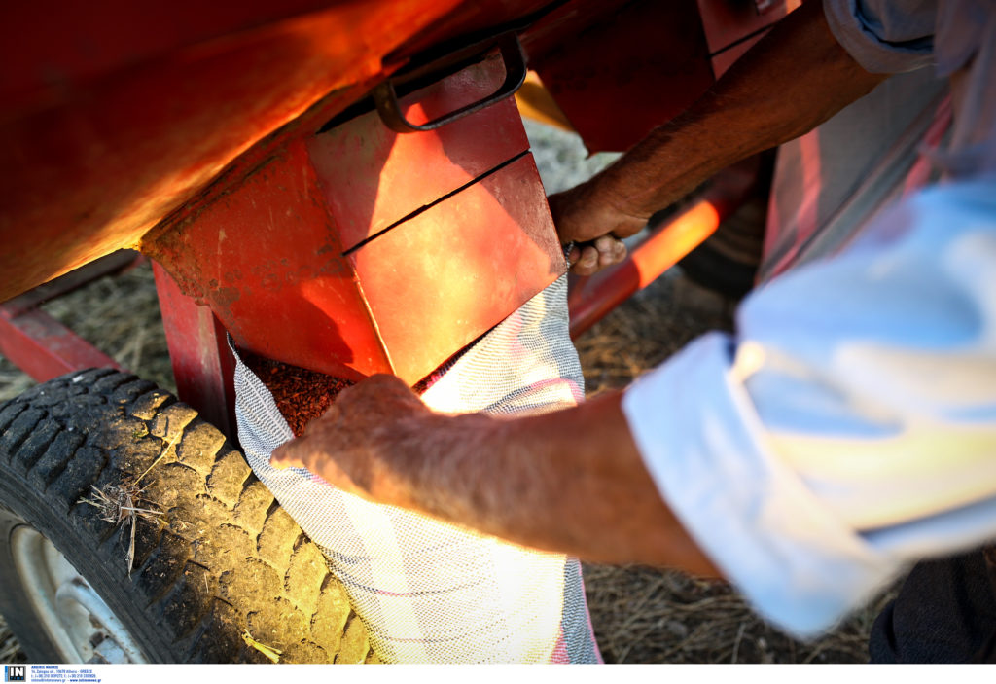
Measured along its longest side, the metal handle at x=503, y=91 is about nineteen centimetres.
The z-distance from the camera to the white woven sack at x=429, y=555 is one hundred forty centimetres.
The physical width of the white woven sack at x=429, y=555 comes out to forty-four centimetres.
